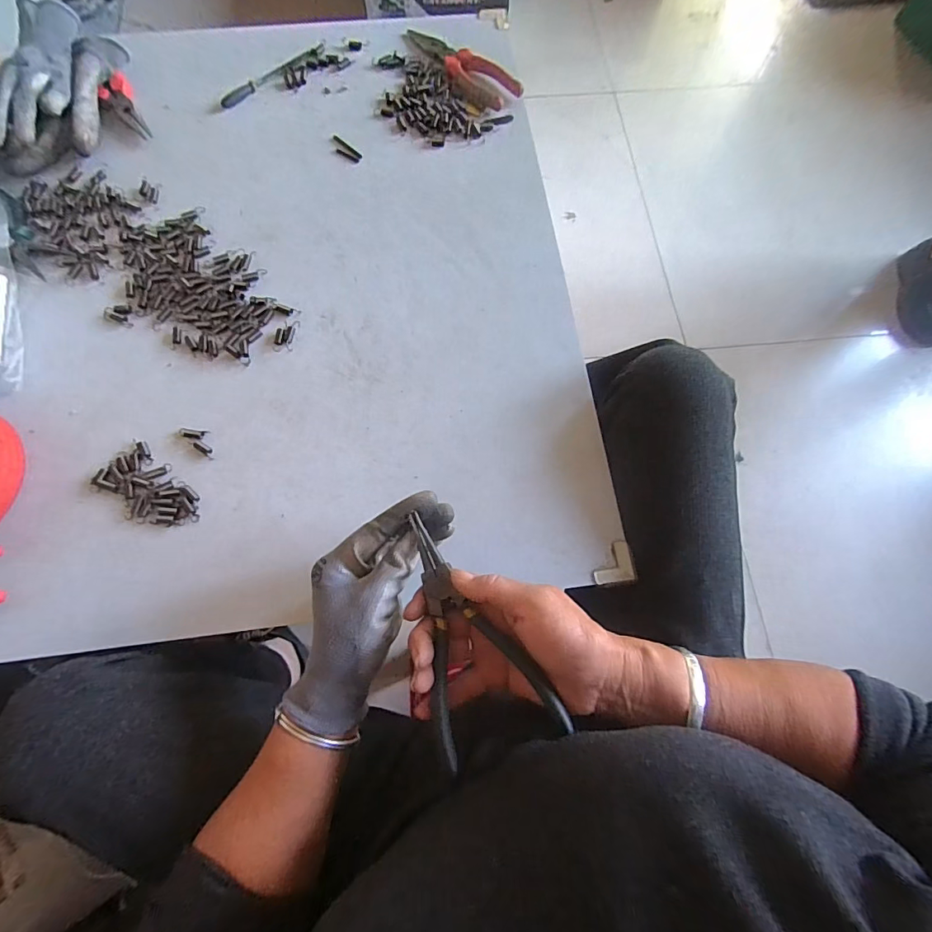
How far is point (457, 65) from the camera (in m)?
0.602
